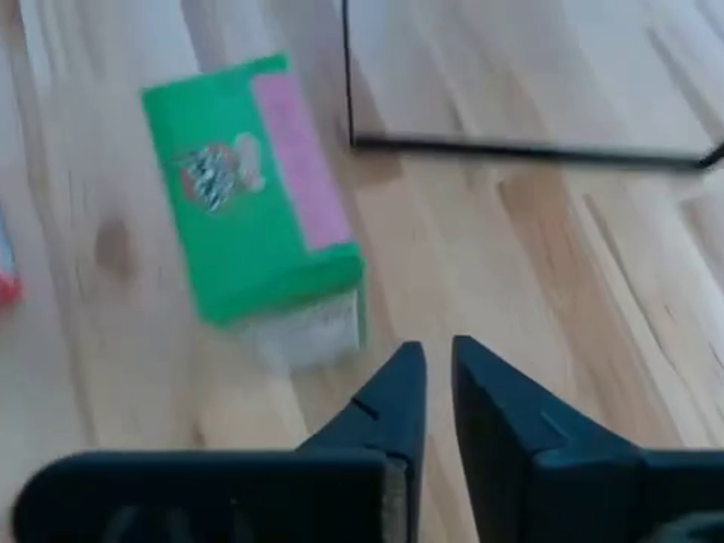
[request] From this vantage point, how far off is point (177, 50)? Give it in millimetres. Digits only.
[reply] 290
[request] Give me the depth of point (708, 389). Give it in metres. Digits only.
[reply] 0.226
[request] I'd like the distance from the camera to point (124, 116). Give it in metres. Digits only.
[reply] 0.276
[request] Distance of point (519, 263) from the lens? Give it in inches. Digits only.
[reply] 9.8
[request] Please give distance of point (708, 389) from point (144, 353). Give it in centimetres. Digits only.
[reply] 27.1
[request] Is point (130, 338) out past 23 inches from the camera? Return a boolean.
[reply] False
